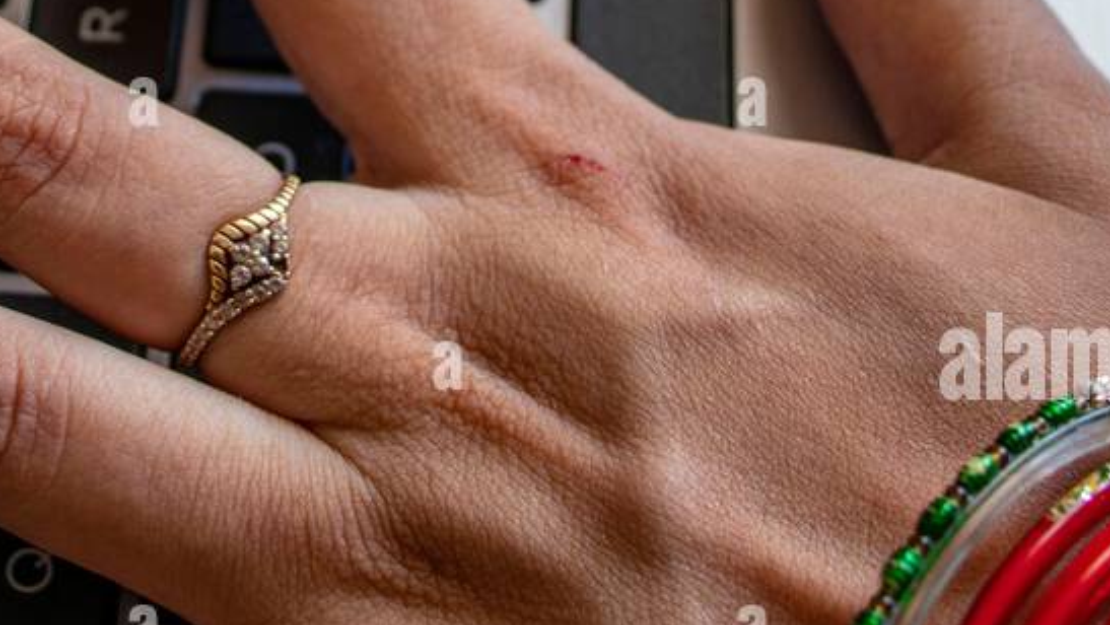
**What's the as-the-crow-flies distance from the surface at (1009, 477) to the gold ring located at (242, 268)? Answer in centimeters. Roughly is fine.**
approximately 7 cm

**what is distance between the surface at (309, 33) and the surface at (222, 435)
Answer in centimeters. Roughly is fine.**
approximately 4 cm

**Work out how far the surface at (585, 291) is from the camera's viewpoint. Answer in centimeters. Roughly is fine.**
approximately 31 cm

